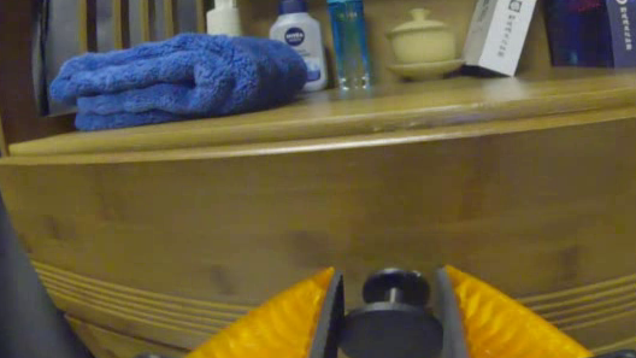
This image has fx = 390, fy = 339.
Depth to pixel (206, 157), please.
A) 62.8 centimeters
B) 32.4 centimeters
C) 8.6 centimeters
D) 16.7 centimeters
D) 16.7 centimeters

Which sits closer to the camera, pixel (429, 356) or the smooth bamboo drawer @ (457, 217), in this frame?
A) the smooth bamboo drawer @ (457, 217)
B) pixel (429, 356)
B) pixel (429, 356)

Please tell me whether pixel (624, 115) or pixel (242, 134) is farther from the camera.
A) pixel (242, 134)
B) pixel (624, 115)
A) pixel (242, 134)

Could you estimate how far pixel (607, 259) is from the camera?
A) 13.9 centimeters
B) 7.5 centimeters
A) 13.9 centimeters

